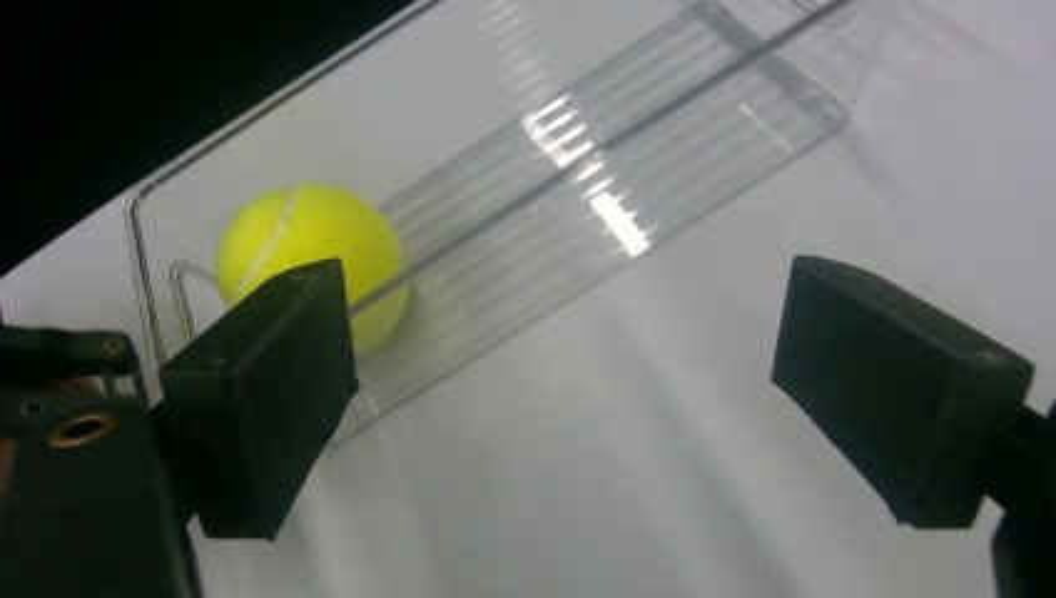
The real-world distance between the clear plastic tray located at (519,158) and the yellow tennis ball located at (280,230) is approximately 0.112 meters.
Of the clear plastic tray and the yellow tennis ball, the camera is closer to the yellow tennis ball.
